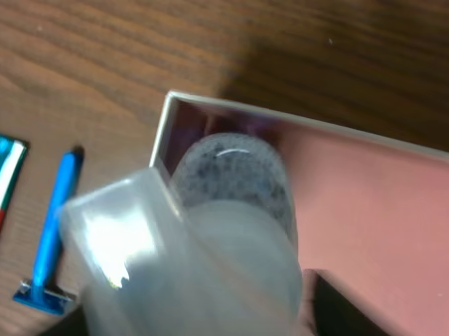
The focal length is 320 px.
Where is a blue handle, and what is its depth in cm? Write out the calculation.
Location: (46, 261)
Endpoints: (39, 287), (73, 151)
Size in pixels = √((73 - 39)² + (287 - 151)²) = 140 px
Physical size ≈ 9.5 cm
Distance = focal length × physical size / size in pixels = 320 × 9.5 / 140 = 21.7 cm
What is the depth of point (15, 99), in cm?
22.0
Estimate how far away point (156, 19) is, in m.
0.204
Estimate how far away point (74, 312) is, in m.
0.080
